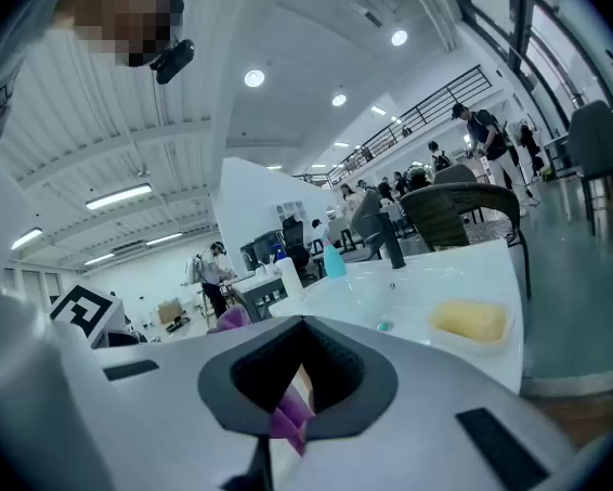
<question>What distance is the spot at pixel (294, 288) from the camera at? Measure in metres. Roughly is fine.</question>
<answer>0.5</answer>
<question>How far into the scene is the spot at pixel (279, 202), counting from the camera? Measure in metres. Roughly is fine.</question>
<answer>4.2</answer>
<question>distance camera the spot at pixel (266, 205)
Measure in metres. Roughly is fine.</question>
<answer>3.9</answer>
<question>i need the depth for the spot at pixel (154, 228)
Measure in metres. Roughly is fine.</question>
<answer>3.8</answer>
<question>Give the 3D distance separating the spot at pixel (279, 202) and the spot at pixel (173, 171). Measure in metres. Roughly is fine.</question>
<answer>2.6</answer>
